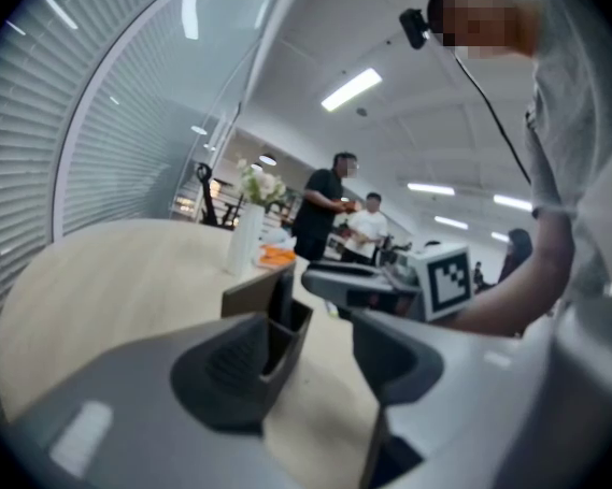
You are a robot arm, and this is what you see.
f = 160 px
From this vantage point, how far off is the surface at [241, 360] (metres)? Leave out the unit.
0.068
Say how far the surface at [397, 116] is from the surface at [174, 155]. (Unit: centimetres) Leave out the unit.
378.4
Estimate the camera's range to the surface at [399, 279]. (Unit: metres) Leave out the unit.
0.165
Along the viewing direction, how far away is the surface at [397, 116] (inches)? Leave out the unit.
97.0
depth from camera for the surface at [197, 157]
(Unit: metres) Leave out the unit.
1.286
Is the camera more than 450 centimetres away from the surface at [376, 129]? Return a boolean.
false
